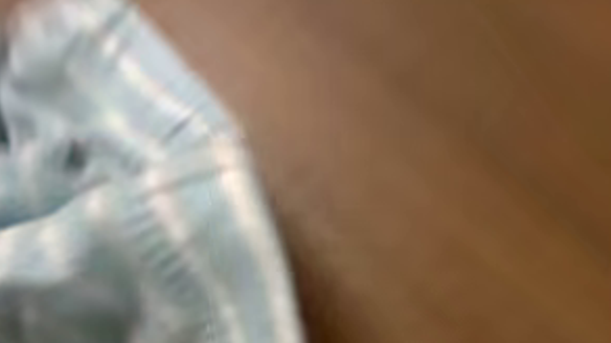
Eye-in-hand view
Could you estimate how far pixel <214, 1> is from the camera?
Estimated at 222 mm.
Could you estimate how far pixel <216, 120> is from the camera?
Estimated at 198 mm.
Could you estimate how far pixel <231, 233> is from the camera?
Estimated at 158 mm.
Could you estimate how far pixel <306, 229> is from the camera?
Estimated at 184 mm.
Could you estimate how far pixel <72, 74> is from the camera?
Estimated at 212 mm.
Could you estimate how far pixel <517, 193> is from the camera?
Estimated at 183 mm.
